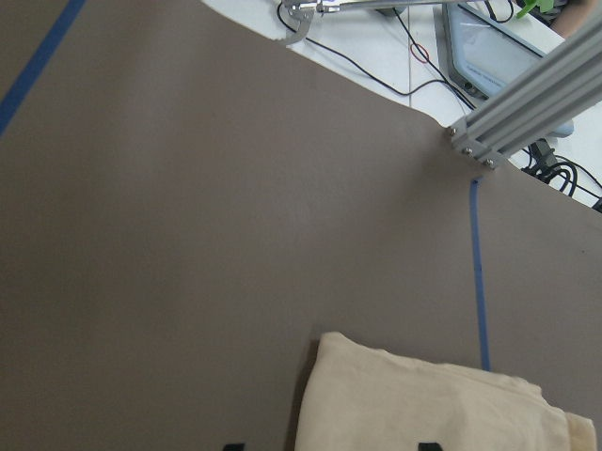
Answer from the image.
<question>Tell me how far into the scene the spot at <14, 281> sits, measured from the camera. Answer in cm. Digits only.</question>
<answer>23.2</answer>
<question>What is the depth value of the spot at <198, 31> (cm)? Digits only.</question>
<answer>37.0</answer>
<question>Looking at this photo, what's the depth of the spot at <65, 163> (cm)? Digits only.</question>
<answer>27.1</answer>
<question>If I'm looking through this camera, how far away is the spot at <377, 80> (cm)? Digits only.</question>
<answer>65.5</answer>
<question>From the camera, how far is the spot at <94, 326> (cm)? Digits only.</question>
<answer>24.2</answer>
<question>Please tell me whether the spot at <515, 358> or the spot at <81, 60> is farther from the camera.</question>
<answer>spot at <515, 358></answer>
<question>how far is the spot at <94, 326> from the spot at <65, 163> in real life
Answer in cm. Digits only.</question>
<answer>10.4</answer>
<question>Say how far the spot at <198, 31> is from the spot at <81, 60>. Answer in cm. Digits only.</question>
<answer>10.5</answer>
